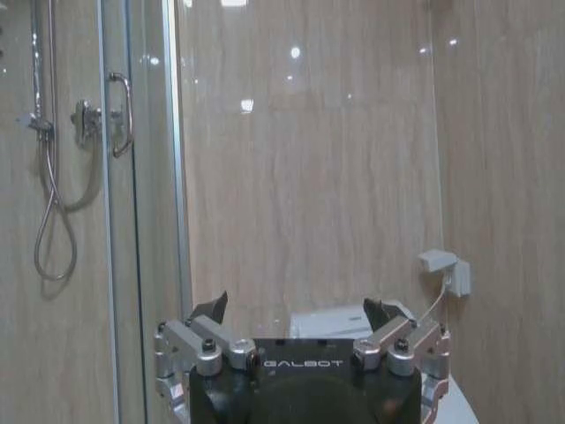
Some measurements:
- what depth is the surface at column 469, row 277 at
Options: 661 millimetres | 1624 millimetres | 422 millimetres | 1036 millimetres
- 1036 millimetres
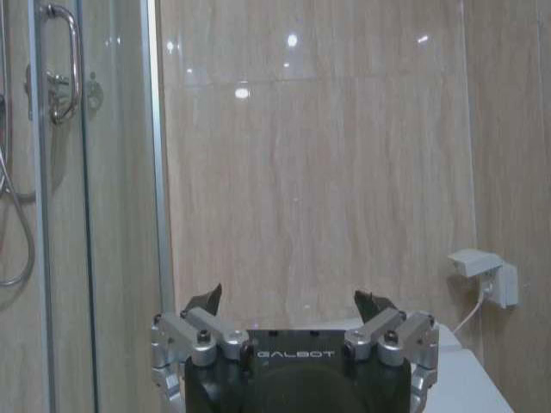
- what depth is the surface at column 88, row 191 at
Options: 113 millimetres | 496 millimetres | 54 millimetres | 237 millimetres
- 496 millimetres
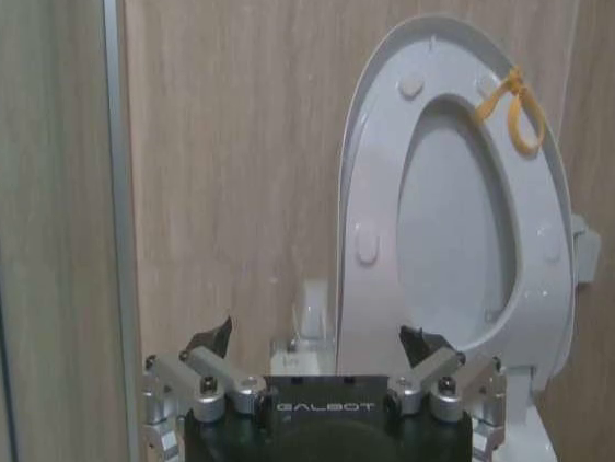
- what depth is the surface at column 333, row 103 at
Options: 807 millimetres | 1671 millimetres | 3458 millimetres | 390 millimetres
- 807 millimetres
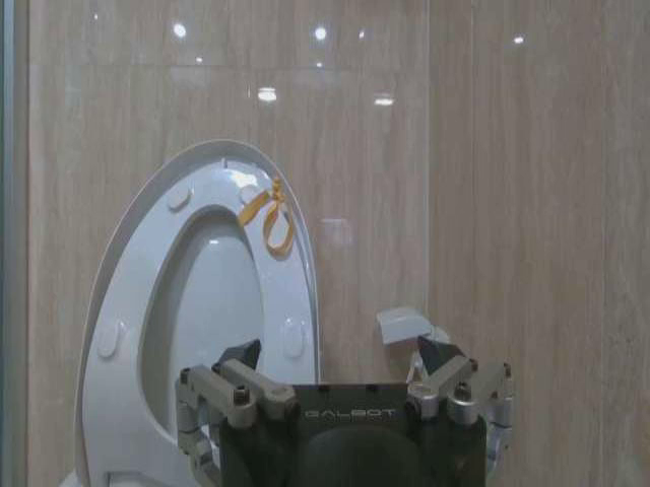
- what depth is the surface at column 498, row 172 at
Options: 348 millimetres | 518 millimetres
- 518 millimetres
